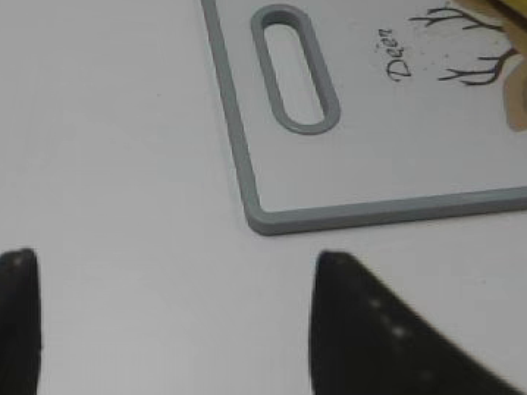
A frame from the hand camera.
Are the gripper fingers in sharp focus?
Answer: No, they're blurry.
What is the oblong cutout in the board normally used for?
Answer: It is normally used as a handle for carrying or holding the board.
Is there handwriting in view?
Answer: Yes, there is a handwritten word near the top right.
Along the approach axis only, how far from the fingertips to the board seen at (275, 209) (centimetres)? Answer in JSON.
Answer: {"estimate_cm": 24.0}
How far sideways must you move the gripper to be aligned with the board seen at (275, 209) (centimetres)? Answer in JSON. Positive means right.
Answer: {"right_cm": 5.7}
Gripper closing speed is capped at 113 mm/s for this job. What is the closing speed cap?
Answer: 113 mm/s
